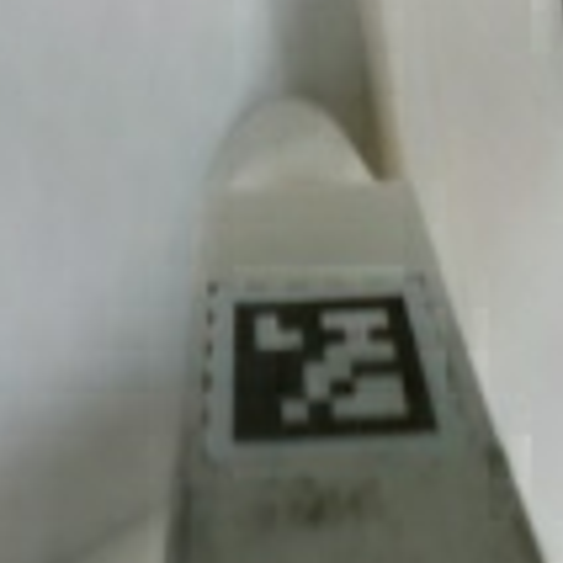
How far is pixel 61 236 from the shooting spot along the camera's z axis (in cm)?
15.0

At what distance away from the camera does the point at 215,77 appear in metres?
0.149

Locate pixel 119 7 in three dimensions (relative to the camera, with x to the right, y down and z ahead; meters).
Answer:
(-0.028, -0.027, 0.146)

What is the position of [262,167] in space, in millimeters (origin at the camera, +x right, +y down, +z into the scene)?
(-3, -11, 147)

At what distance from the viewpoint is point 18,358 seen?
0.152 metres

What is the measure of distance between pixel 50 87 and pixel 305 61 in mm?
45

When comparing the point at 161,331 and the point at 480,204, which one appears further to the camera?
the point at 161,331

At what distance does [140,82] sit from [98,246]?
0.060 feet

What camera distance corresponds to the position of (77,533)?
15.7 cm

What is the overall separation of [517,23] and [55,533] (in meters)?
0.096

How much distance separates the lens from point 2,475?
15.5cm

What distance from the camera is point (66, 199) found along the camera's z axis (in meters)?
0.149

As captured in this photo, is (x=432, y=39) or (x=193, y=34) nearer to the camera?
(x=432, y=39)

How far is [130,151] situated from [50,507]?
41mm

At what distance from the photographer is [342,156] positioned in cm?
14.6

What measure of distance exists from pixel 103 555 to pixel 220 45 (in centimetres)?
5.8

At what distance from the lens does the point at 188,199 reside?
0.495 ft

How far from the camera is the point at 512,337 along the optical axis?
0.132 meters

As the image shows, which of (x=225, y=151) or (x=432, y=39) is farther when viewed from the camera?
(x=225, y=151)

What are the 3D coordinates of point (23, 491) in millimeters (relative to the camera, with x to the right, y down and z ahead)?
(-48, 22, 155)
